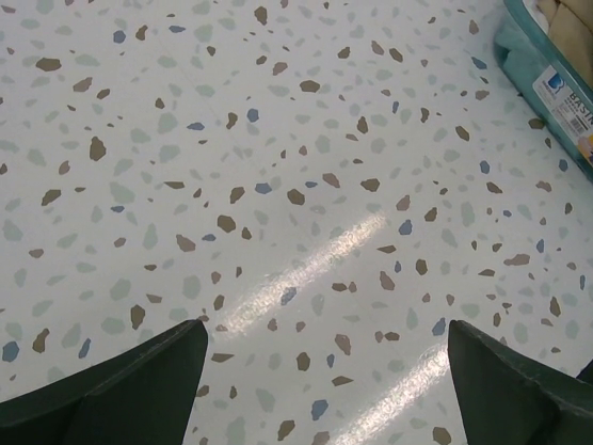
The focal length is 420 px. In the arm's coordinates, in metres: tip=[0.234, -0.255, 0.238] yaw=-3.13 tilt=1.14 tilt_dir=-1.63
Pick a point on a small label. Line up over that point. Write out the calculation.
Small label: at (587, 123)
Spot straight below the gripper: (295, 362)
Error right in the picture ~ 0.281 m
Error up in the picture ~ 0.233 m
Picture right, in the arm's axes = (cos(yaw), sin(yaw)) = (cos(-3.13), sin(-3.13)) = (-1.000, -0.012)
Picture up, in the arm's axes = (-sin(yaw), cos(yaw)) = (0.012, -1.000)
Move = error right * picture right + error up * picture up = 0.281 * (-1.000, -0.012) + 0.233 * (0.012, -1.000) = (-0.278, -0.236) m
Target = tip + move = (0.234, -0.255) + (-0.278, -0.236) = (-0.044, -0.491) m
Distance to move = sqrt((-0.278)**2 + (-0.236)**2) = 0.365 m
Lined up to begin with (within 0.02 m)? 0.365 >= 0.02, so no
